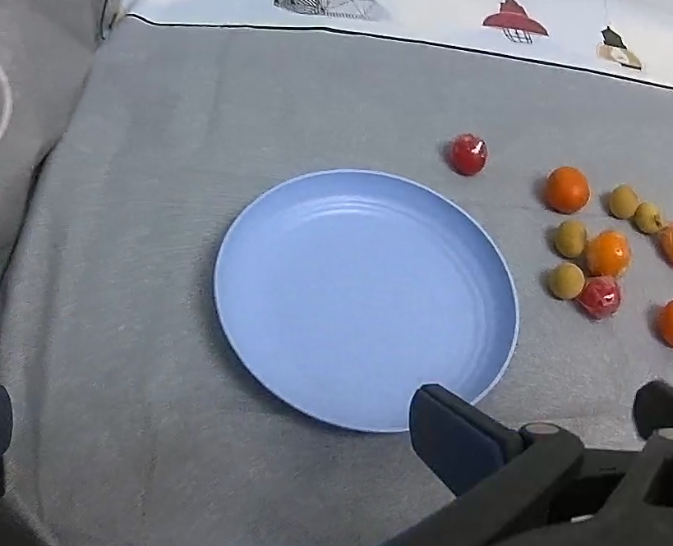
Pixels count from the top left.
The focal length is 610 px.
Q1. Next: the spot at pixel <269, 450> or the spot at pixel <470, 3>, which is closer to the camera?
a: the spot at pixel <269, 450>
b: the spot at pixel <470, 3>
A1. a: the spot at pixel <269, 450>

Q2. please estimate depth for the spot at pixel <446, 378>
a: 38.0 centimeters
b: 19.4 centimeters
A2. a: 38.0 centimeters

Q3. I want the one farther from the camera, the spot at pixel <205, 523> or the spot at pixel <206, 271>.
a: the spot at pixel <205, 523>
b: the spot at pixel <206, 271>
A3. b: the spot at pixel <206, 271>

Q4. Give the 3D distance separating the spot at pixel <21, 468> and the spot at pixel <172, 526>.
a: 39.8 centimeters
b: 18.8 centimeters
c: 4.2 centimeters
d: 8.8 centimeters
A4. d: 8.8 centimeters

